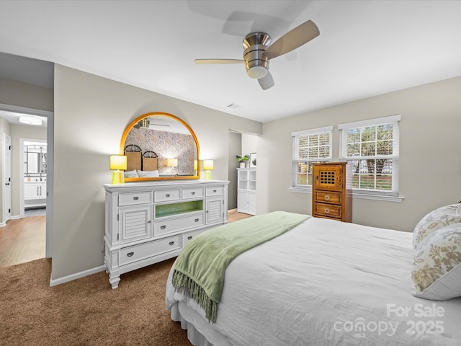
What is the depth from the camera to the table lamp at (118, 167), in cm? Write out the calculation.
Opposite edges: (118, 154), (118, 184)
Real size across the line of sight: about 40.1 cm
Size in pixels = 184 - 154 = 30 px
Focal length: about 190 px
Depth = focal length * real size / size in pixels = 190 * 40.1 / 30 = 254.0 cm
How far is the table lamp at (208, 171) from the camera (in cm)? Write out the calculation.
Opposite edges: (208, 159), (208, 180)
Real size across the line of sight: about 38.4 cm
Size in pixels = 180 - 159 = 21 px
Depth = focal length * real size / size in pixels = 190 * 38.4 / 21 = 347.4 cm
